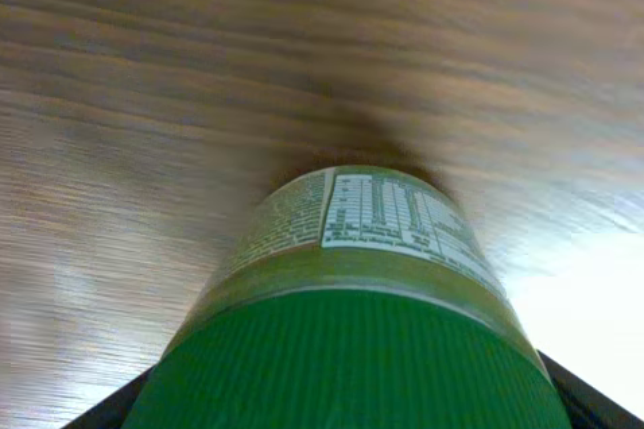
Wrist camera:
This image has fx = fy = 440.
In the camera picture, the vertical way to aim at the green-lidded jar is up.
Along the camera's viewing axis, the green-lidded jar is 2 inches out.
